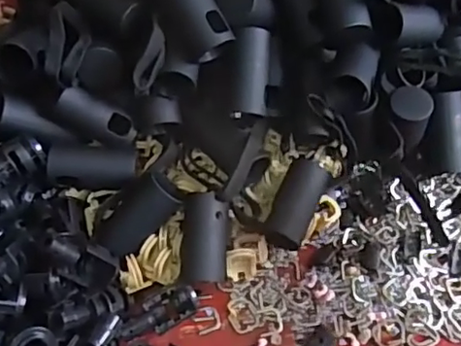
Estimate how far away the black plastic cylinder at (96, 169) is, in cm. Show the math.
Edges: (46, 165), (135, 170)
True size ≈ 6.4 cm
Size in pixels = √((135 - 46)² + (170 - 165)²) = 89 px
Focal length ≈ 590 px
Distance = focal length × true size / size in pixels = 590 × 6.4 / 89 = 42.4 cm
